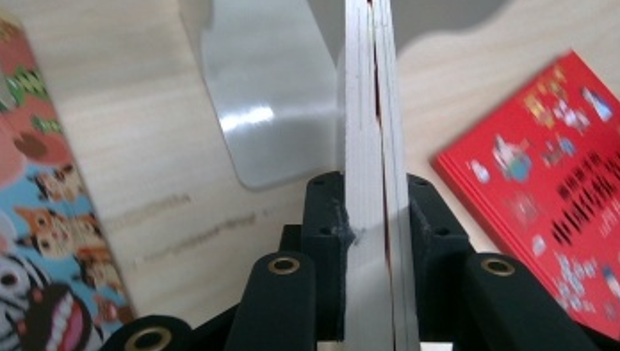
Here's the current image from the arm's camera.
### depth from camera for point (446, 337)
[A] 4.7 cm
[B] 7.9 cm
[B]

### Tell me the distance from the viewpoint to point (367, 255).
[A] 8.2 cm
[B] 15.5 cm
[A]

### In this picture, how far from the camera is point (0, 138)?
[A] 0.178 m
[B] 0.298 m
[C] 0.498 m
[A]

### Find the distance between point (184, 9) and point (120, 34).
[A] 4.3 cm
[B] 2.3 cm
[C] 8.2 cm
[A]

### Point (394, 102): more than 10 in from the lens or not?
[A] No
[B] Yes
[A]

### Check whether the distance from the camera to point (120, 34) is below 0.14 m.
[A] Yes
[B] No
[B]

